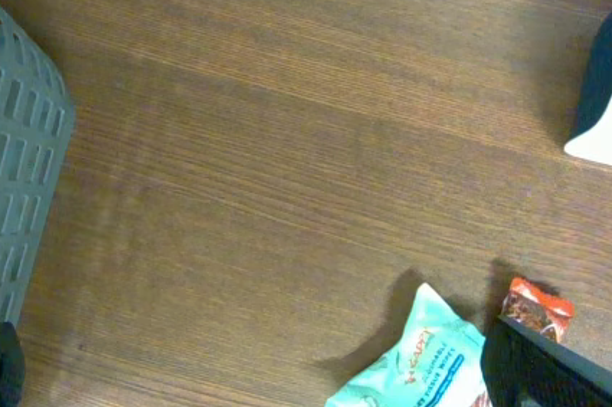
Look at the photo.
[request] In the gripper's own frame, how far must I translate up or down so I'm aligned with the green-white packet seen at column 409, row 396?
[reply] The gripper should go 21.8 centimeters down.
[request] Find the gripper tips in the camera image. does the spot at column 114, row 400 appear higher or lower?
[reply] In the camera image, the spot at column 114, row 400 appears lower than the gripper tips.
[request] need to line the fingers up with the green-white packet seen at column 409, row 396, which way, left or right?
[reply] The green-white packet seen at column 409, row 396? right.
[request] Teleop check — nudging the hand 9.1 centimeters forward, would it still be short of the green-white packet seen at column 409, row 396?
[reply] yes
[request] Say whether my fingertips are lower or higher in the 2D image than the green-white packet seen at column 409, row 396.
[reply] In the 2D image, the fingertips appear higher than the green-white packet seen at column 409, row 396.
